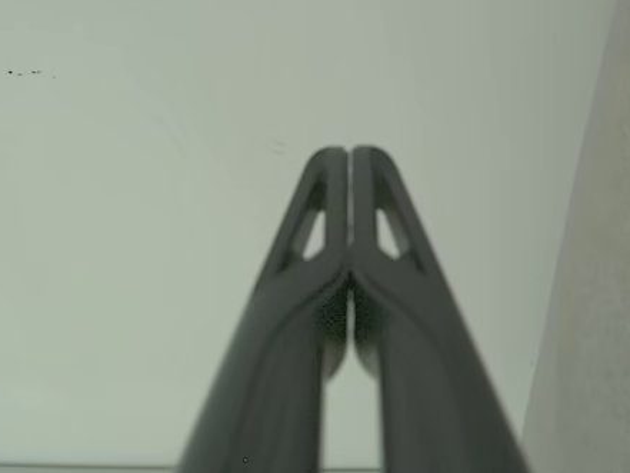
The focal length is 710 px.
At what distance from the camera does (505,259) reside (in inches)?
32.25

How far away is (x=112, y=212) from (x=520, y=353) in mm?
545

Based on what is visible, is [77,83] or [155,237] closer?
[77,83]

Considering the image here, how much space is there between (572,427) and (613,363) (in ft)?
0.325

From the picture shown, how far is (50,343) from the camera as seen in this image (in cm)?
95.3

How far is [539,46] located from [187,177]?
39.0 cm

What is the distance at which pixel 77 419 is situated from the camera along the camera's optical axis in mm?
1039

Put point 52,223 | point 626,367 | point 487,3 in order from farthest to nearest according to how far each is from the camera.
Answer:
point 52,223 > point 487,3 > point 626,367

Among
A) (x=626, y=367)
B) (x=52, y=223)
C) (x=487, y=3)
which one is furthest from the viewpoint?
(x=52, y=223)

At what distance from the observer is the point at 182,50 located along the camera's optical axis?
2.153ft

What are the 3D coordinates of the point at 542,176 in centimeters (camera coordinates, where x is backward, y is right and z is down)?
(-73.3, 24.1, -6.4)

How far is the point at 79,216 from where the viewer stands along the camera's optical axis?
806mm

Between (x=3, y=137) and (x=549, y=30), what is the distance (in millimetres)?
564

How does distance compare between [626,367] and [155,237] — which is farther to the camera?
[155,237]

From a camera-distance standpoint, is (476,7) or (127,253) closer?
(476,7)

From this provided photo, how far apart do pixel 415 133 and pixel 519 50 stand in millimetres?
134

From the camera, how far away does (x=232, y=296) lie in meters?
0.882

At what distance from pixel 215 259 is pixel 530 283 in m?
0.379

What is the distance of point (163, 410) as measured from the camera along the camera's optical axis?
1042mm

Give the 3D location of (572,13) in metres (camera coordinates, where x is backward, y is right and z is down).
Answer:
(-0.602, 0.233, -0.202)

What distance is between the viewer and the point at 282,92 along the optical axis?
26.77 inches

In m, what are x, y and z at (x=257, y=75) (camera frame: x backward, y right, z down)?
(-0.668, -0.057, -0.158)

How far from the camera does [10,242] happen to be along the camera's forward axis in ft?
2.741
